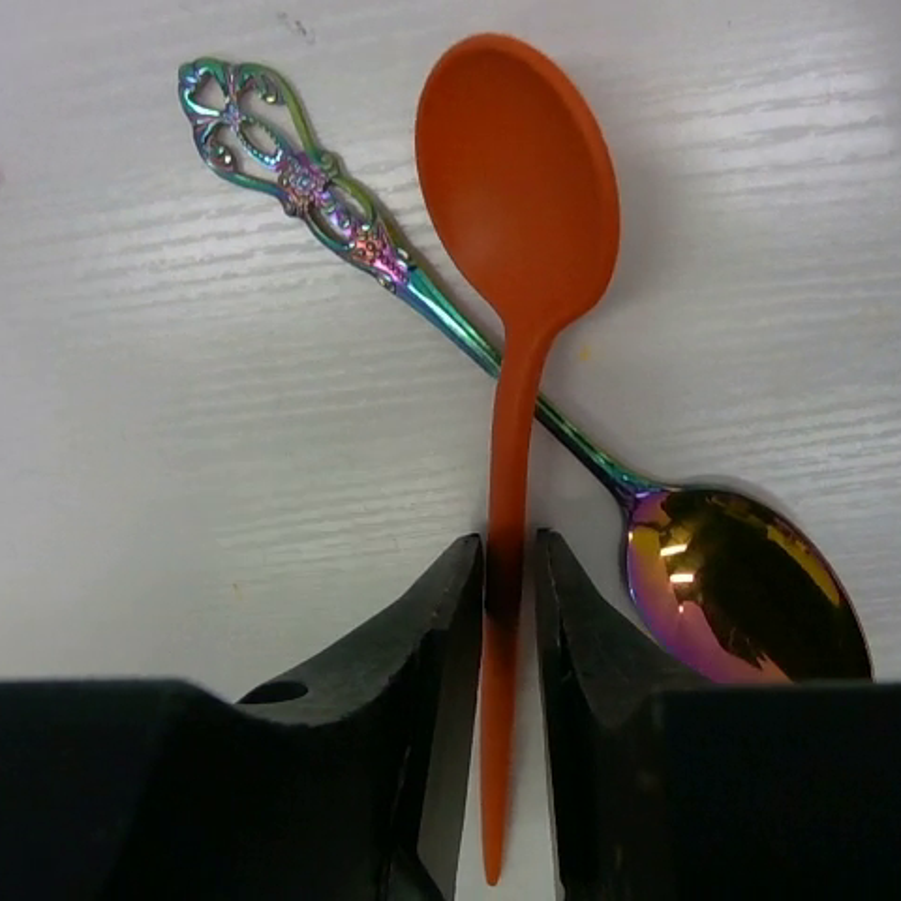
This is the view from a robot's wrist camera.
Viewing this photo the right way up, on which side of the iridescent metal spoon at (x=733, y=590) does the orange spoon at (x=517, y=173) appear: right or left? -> left
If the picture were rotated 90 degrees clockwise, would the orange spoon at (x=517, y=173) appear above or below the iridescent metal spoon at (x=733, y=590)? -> above
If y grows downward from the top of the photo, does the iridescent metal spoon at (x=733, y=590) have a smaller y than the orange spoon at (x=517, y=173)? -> no
